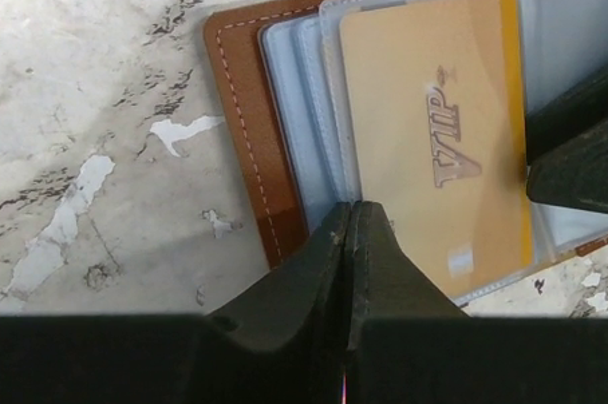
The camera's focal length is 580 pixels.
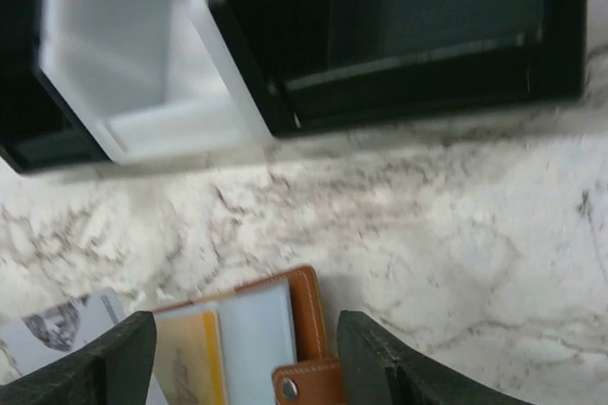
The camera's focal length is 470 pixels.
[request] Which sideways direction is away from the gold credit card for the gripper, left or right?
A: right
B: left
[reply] A
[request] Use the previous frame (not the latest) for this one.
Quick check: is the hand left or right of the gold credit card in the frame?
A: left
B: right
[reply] A
